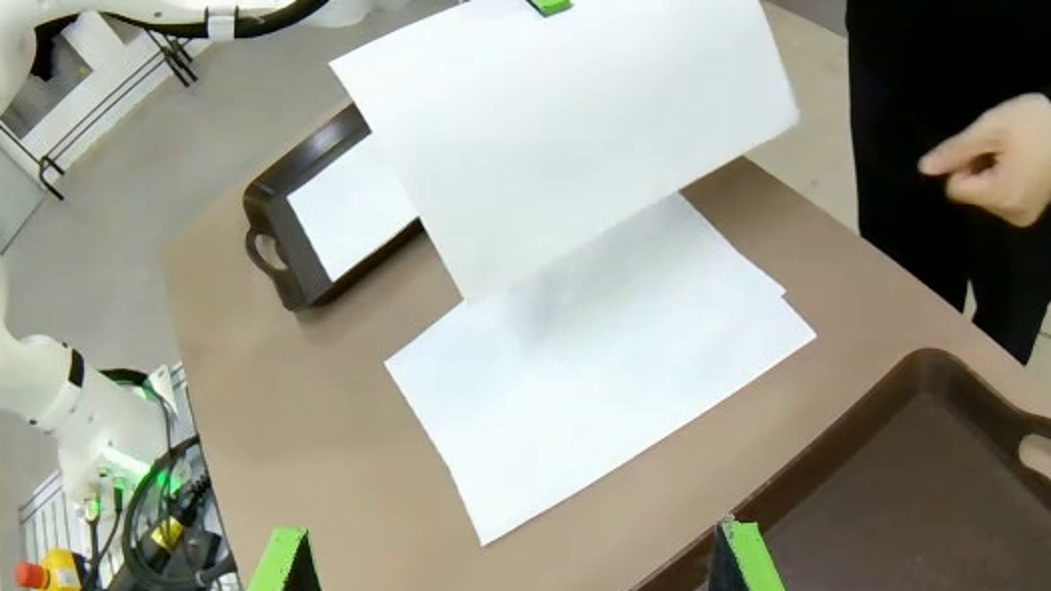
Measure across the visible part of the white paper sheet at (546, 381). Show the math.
Actual size ≈ 30.0 cm
Edges: (437, 446), (749, 262)
Apparent size = √((749 - 437)² + (446 - 262)²) = 362 px
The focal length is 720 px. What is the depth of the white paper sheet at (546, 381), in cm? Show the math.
Distance = focal length · actual size / apparent size = 720 · 30.0 / 362 = 59.7 cm
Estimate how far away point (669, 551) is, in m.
0.469
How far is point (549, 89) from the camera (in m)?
0.448
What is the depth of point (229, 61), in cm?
382.2
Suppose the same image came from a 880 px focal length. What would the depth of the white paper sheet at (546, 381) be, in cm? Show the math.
Distance = focal length · actual size / apparent size = 880 · 30.0 / 362 = 72.9 cm
